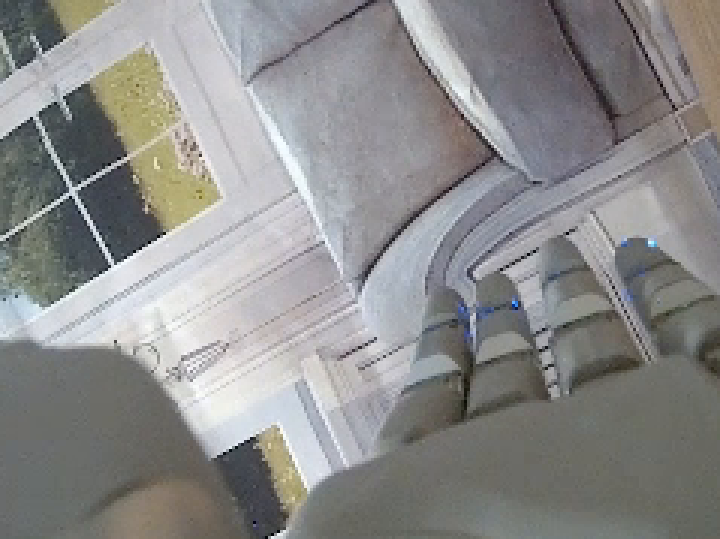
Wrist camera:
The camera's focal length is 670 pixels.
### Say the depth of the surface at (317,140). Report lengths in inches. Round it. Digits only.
23

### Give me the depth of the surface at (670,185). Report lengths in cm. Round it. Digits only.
53

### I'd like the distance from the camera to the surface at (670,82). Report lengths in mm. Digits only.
534

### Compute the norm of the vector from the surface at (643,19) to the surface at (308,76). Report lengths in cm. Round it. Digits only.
28

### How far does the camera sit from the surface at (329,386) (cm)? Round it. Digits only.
60

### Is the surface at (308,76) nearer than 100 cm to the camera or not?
Yes.

